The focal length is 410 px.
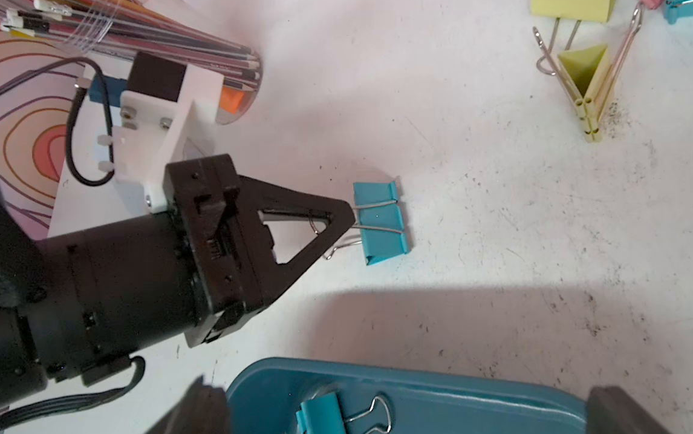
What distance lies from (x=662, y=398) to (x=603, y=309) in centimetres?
4.6

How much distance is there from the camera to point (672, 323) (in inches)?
7.38

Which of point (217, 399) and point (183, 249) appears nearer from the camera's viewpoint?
point (217, 399)

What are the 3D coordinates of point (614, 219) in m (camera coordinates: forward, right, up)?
(0.212, 0.155, -0.002)

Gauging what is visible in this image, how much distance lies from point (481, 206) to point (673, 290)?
0.12 m

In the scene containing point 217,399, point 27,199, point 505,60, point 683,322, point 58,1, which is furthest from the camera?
point 27,199

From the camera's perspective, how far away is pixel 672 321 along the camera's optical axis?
0.19 meters

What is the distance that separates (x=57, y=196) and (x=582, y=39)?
71.7cm

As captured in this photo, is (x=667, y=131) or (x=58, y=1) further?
(x=58, y=1)

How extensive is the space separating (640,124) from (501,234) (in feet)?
0.34

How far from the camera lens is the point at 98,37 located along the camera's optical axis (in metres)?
0.34

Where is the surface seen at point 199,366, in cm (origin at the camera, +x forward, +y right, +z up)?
(39.9, -12.3, -12.0)

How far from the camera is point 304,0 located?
43.2 centimetres

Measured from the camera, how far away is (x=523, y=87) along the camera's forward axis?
0.26 meters

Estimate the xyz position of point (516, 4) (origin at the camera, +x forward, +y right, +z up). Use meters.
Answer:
(0.277, 0.128, 0.149)

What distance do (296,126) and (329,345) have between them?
18.8 cm

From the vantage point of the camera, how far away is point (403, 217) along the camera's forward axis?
0.30 metres

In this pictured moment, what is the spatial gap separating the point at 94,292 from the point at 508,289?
0.21m

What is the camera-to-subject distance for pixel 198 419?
9.4 centimetres

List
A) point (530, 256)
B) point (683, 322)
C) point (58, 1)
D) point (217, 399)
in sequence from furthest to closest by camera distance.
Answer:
point (58, 1)
point (530, 256)
point (683, 322)
point (217, 399)

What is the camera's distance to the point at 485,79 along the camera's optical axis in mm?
280

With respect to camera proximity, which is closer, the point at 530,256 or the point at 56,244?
the point at 56,244

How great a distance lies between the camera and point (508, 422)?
22.5 centimetres
